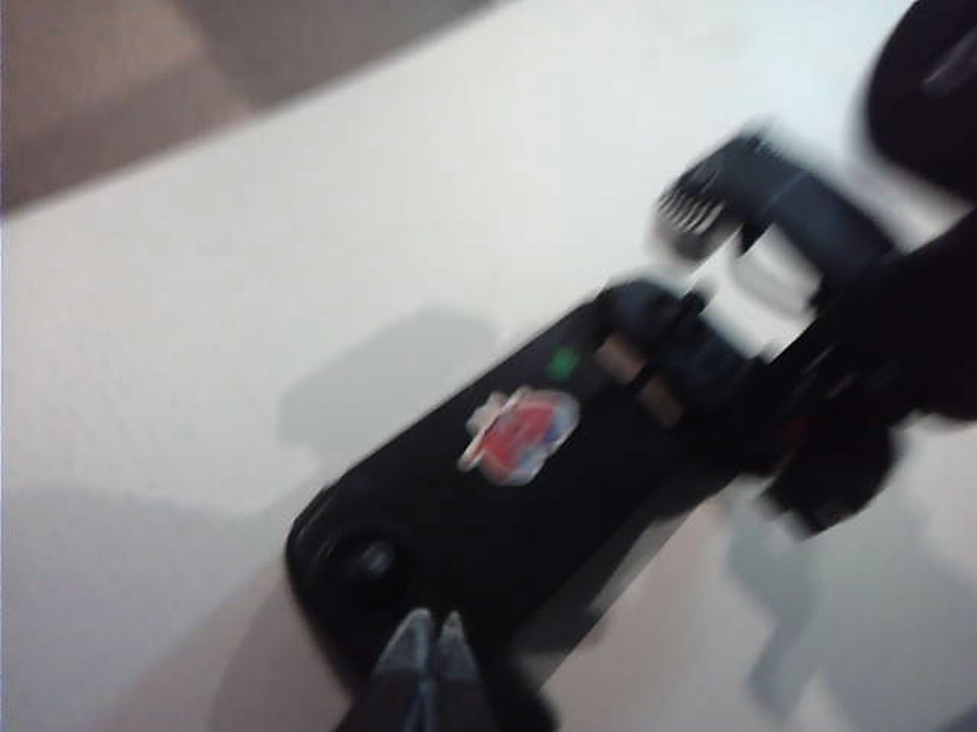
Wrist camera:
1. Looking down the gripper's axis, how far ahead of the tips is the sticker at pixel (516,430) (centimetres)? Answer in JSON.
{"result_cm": 16}
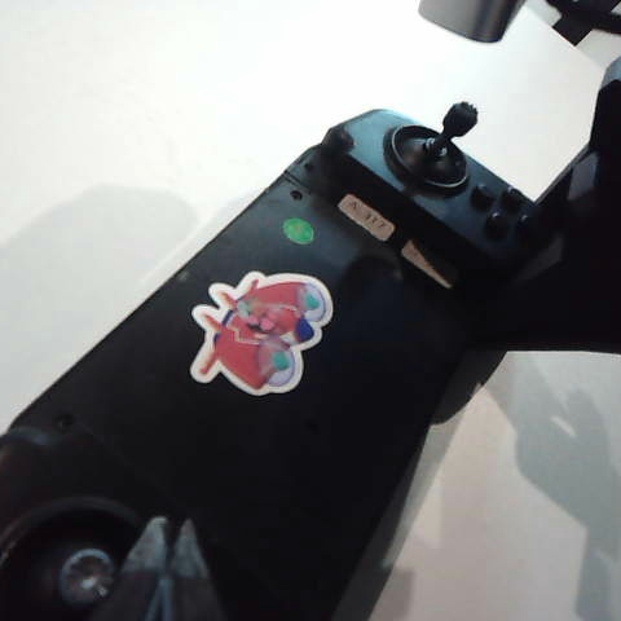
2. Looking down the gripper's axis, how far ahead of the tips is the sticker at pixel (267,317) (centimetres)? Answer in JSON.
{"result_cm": 7}
